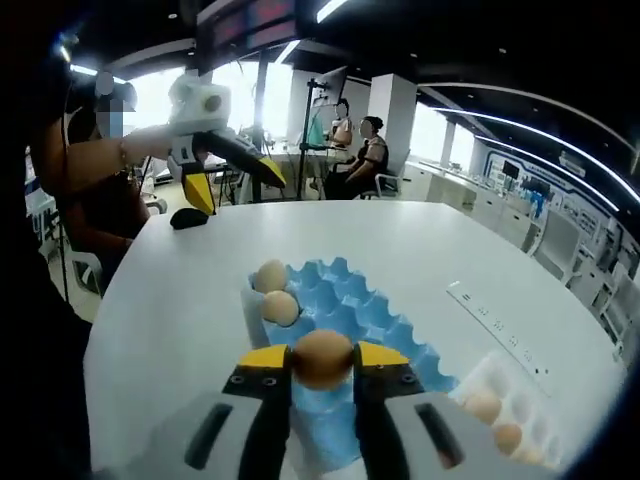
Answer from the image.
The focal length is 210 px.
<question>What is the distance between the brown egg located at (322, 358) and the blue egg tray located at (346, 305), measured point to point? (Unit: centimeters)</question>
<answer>12 cm.</answer>
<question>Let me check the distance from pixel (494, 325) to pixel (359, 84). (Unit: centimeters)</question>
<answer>532 cm.</answer>
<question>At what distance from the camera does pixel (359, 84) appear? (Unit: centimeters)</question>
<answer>379 cm.</answer>
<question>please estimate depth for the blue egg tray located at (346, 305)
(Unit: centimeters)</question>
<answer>22 cm.</answer>
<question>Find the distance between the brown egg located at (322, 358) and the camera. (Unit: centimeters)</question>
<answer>10 cm.</answer>
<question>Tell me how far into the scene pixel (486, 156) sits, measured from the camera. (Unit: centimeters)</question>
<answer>487 cm.</answer>
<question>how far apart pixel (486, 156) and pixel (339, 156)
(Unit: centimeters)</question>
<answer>634 cm.</answer>
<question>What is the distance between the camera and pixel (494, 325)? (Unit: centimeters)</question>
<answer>24 cm.</answer>
